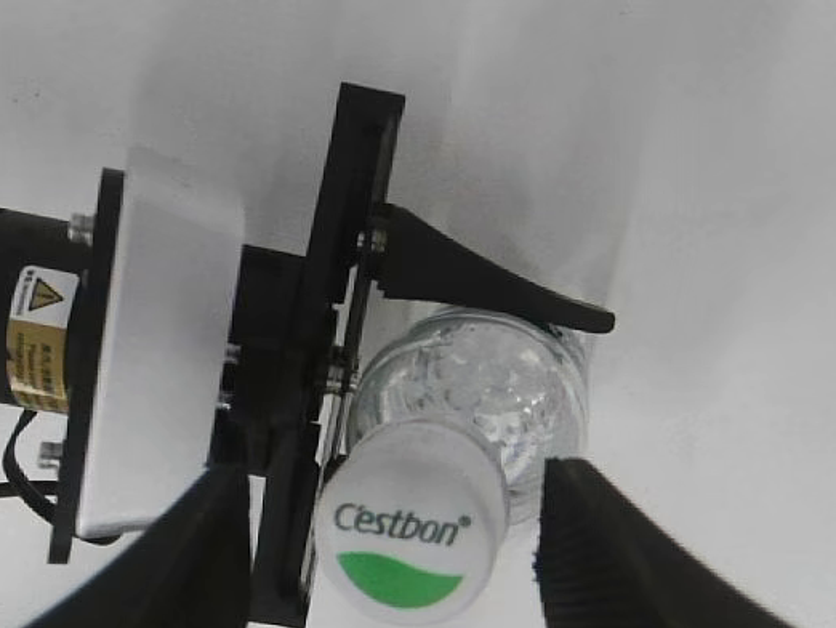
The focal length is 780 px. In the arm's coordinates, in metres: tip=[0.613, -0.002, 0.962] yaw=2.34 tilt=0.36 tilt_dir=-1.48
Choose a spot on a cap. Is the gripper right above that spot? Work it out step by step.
Cap: pixel (412, 540)
Spot straight below the gripper: (411, 500)
Error right in the image ≈ 0.001 m
Error up in the image ≈ -0.006 m
Image right, in the arm's axes = (cos(yaw), sin(yaw)) = (cos(2.34), sin(2.34)) = (-0.696, 0.718)
Image up, in the arm's axes = (-sin(yaw), cos(yaw)) = (-0.718, -0.696)
Move = error right × image right + error up × image up = 0.001 × (-0.696, 0.718) + (-0.006) × (-0.718, -0.696) = (0.004, 0.005) m
Goal = tip + move = (0.613, -0.002) + (0.004, 0.005) = (0.617, 0.003) m
Length of the move = √(0.004² + 0.005²) = 0.006 m
Lined up (within 0.02 m)? 0.006 < 0.02, so yes
